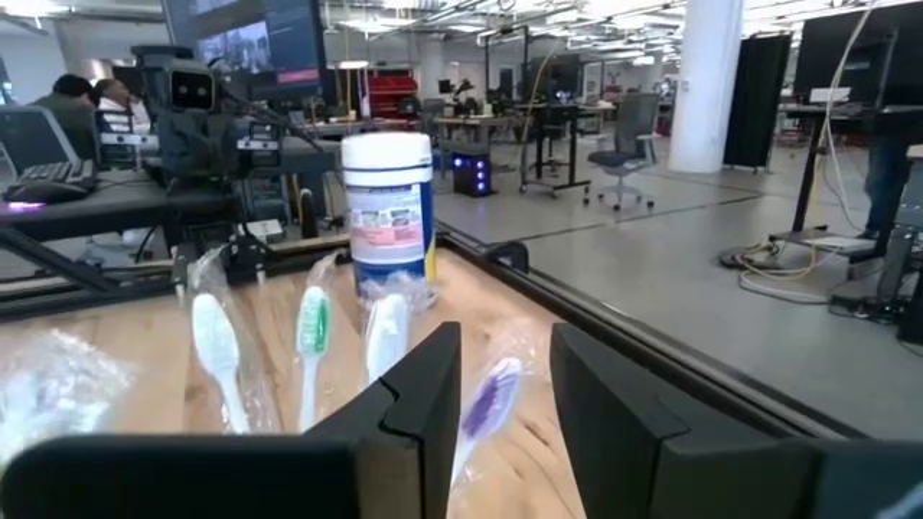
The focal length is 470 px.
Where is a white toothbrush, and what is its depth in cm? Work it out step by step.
Position in the image: (390, 317)
Endpoints: (365, 339), (407, 339)
Span in pixels = 407 - 365 = 42 px
Actual span ≈ 1.5 cm
Depth = focal length · actual span / span in pixels = 470 · 1.5 / 42 = 16.8 cm
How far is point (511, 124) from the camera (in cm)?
541.0
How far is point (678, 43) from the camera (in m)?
5.707
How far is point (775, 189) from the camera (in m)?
5.231
